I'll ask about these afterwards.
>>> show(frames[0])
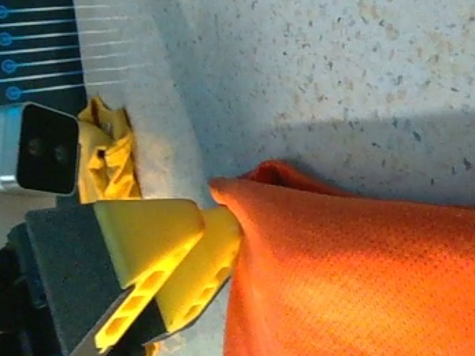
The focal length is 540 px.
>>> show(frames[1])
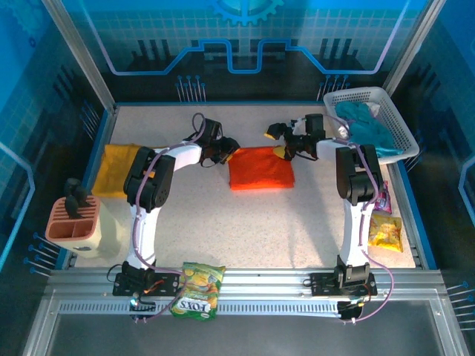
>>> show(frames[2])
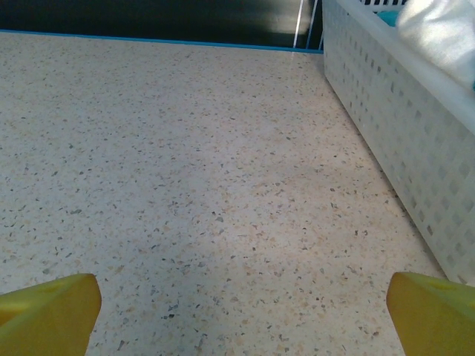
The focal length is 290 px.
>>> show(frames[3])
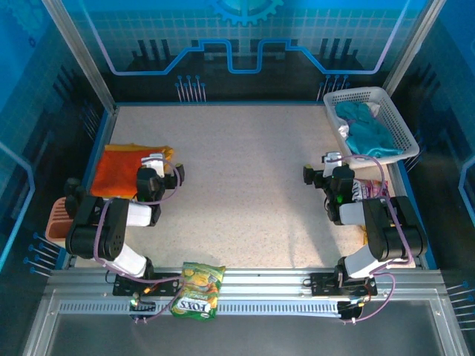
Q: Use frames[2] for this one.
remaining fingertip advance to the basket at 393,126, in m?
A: 0.117 m.
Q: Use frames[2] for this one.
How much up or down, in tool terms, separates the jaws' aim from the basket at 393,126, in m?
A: Up 0.021 m.
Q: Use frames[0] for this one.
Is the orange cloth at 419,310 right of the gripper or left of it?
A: Right.
